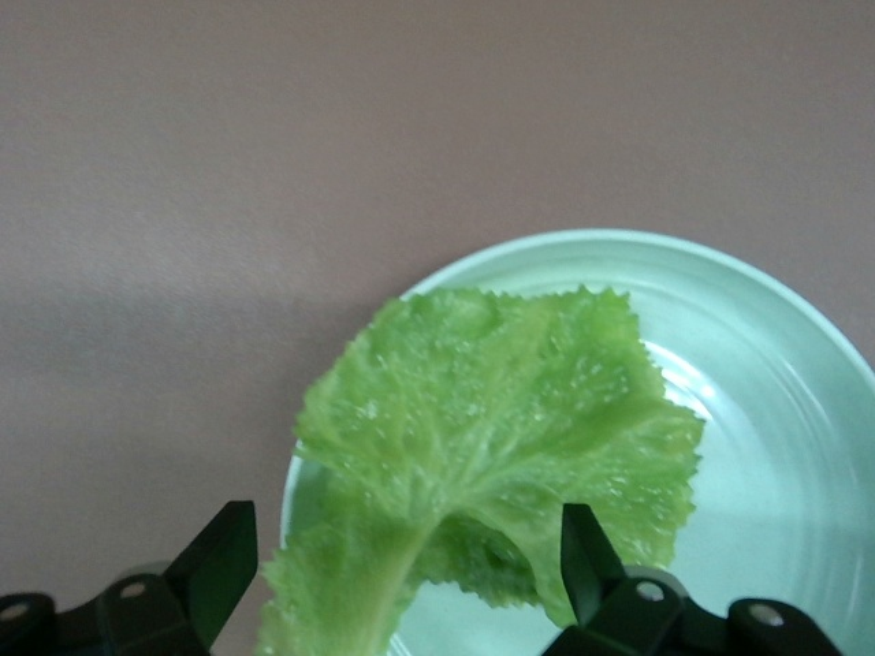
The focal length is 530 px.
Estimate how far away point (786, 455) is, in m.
0.179
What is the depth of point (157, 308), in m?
0.196
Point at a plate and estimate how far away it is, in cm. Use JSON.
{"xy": [779, 526], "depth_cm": 18.1}
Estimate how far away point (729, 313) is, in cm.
17.2
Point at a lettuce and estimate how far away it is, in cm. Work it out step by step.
Pixel: (475, 410)
Edge pixels: (325, 474), (695, 467)
Size in the image = sqrt((695 - 325)^2 + (474 - 467)^2) = 370 px
Real size: about 11.5 cm
Distance = focal length * real size / size in the image = 530 * 11.5 / 370 = 16.5 cm
